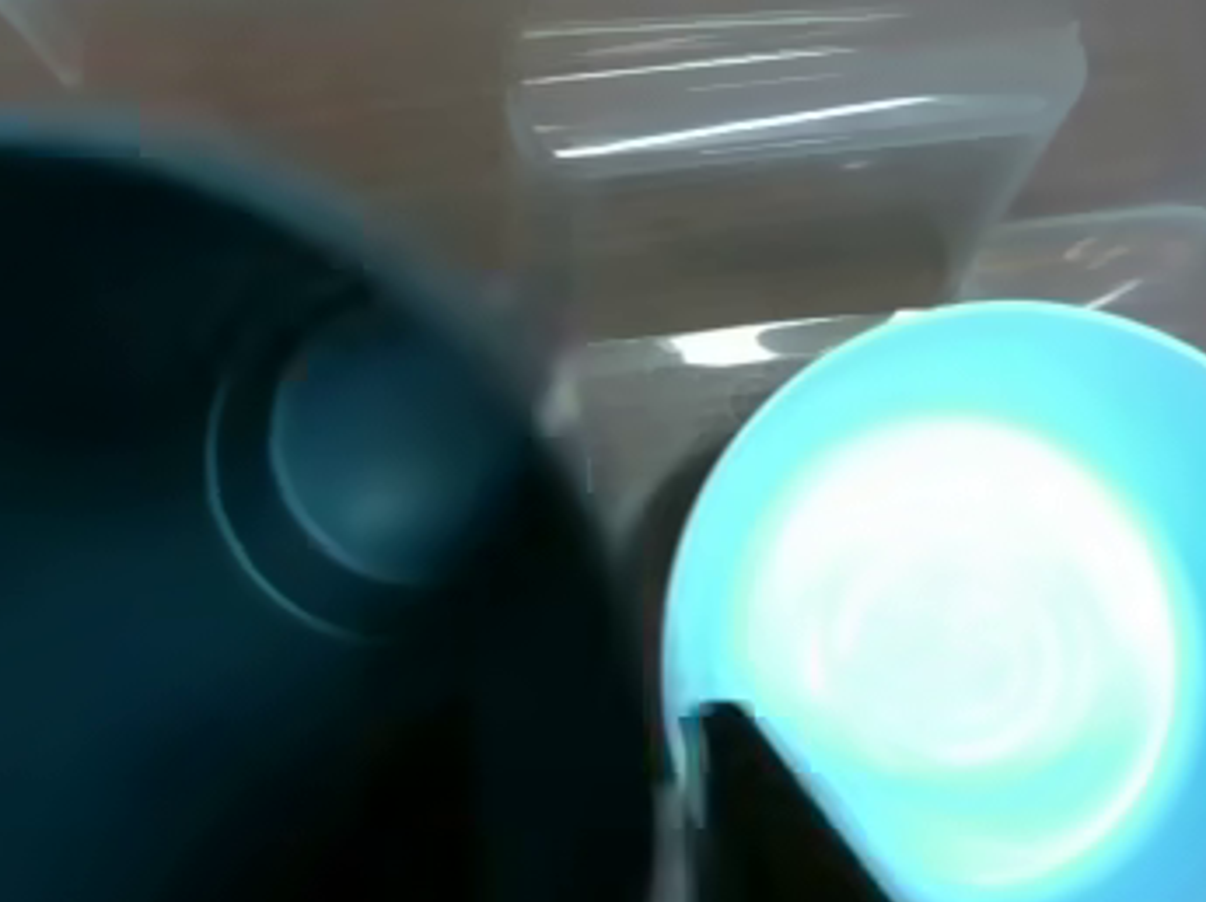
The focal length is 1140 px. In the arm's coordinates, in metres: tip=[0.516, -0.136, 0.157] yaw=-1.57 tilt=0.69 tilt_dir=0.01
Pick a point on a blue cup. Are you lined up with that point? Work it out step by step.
Blue cup: pixel (1032, 599)
Where the gripper would land if it went straight down: (588, 666)
Offset right in the picture ≈ 0.084 m
Offset up in the picture ≈ 0.015 m
Picture right, in the arm's axes = (cos(yaw), sin(yaw)) = (cos(-1.57), sin(-1.57)) = (0.001, -1.000)
Picture up, in the arm's axes = (-sin(yaw), cos(yaw)) = (1.000, 0.001)
Move = offset right × picture right + offset up × picture up = 0.084 × (0.001, -1.000) + 0.015 × (1.000, 0.001) = (0.015, -0.084) m
New position = tip + move = (0.516, -0.136) + (0.015, -0.084) = (0.531, -0.220) m
Distance to move = √(0.015² + (-0.084)²) = 0.085 m
Lined up (within 0.02 m)? 0.085 ≥ 0.02, so no
